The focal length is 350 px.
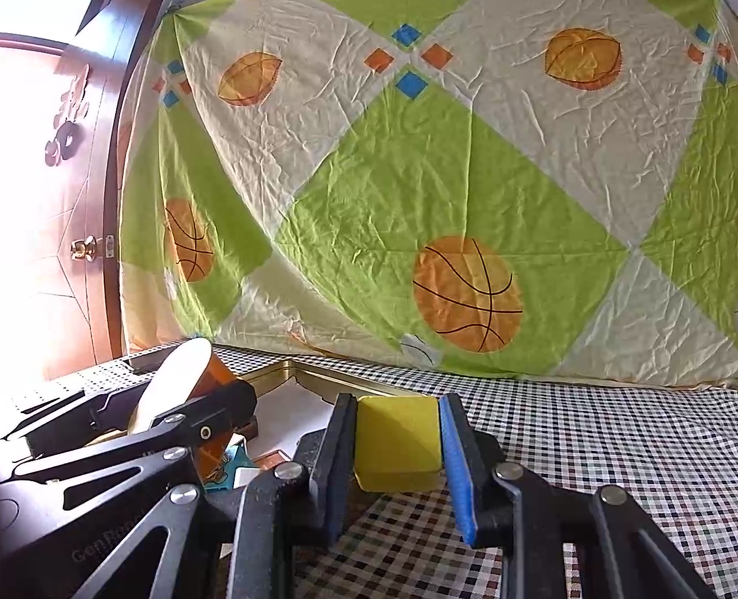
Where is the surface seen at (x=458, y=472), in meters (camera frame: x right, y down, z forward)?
(0.022, 0.044, 0.079)

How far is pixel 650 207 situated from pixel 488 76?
0.294 meters

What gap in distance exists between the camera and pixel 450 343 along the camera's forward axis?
0.480 meters

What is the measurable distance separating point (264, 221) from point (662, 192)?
2.013 feet

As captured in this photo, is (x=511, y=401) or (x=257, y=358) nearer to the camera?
(x=511, y=401)

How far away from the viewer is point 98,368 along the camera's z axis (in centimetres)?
46.5

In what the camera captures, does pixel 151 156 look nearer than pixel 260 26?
No

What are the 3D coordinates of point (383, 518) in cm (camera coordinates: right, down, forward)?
(0.8, 15.9, 22.1)

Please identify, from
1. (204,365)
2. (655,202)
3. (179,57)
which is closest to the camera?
(204,365)

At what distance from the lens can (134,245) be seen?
643mm

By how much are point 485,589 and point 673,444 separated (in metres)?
0.288

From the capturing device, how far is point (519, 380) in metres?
0.472

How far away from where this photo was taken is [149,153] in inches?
24.16

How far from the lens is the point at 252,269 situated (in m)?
0.583

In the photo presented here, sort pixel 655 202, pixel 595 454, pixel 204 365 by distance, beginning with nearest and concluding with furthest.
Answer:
pixel 204 365
pixel 595 454
pixel 655 202

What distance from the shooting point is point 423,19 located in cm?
42.0

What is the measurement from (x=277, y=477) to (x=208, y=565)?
29 mm

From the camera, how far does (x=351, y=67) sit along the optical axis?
0.465 metres

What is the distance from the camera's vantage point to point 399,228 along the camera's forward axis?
0.477 meters

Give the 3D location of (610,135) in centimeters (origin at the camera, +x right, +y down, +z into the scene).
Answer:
(32.9, -23.4, 36.5)

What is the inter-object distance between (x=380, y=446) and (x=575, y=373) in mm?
440

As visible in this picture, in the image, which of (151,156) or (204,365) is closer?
(204,365)

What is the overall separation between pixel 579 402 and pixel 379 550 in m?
0.338
